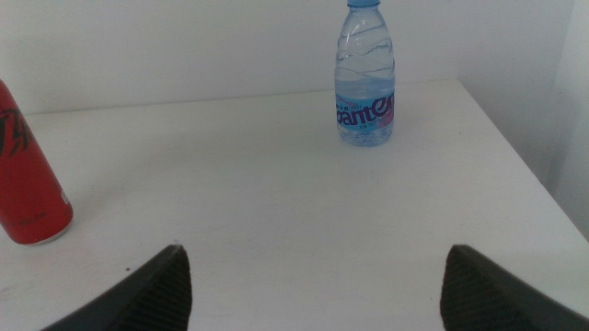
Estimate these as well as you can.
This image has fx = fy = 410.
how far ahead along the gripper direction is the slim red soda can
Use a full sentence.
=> In the gripper's forward direction, the gap from the tips to the slim red soda can measures 225 mm.
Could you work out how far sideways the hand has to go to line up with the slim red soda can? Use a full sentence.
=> The lateral offset of the slim red soda can from the gripper fingertips is 231 mm to the left.
